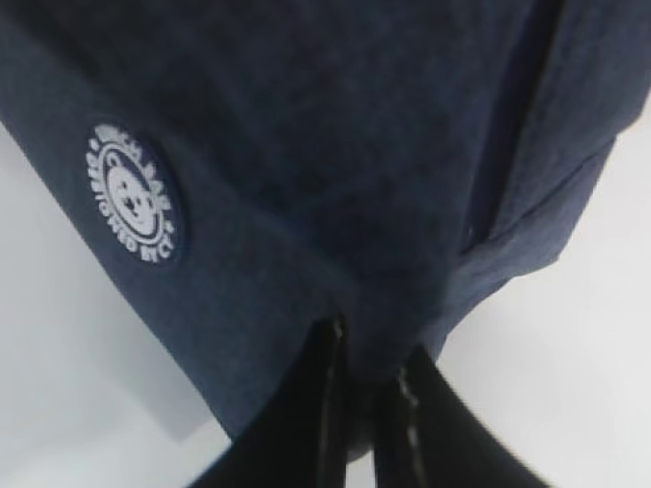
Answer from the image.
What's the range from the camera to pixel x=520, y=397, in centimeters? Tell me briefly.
Pixel x=520, y=397 sits 24.1 cm from the camera.
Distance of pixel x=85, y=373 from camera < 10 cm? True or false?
false
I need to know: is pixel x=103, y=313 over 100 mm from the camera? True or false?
true
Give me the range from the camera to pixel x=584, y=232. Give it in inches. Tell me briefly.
Pixel x=584, y=232 sits 10.3 in from the camera.
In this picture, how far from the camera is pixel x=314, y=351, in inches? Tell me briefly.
Along the camera's viewing axis, pixel x=314, y=351 is 4.1 in out.
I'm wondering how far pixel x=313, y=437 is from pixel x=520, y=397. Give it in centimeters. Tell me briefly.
The Euclidean distance from pixel x=520, y=397 to pixel x=313, y=437 measures 17.8 cm.
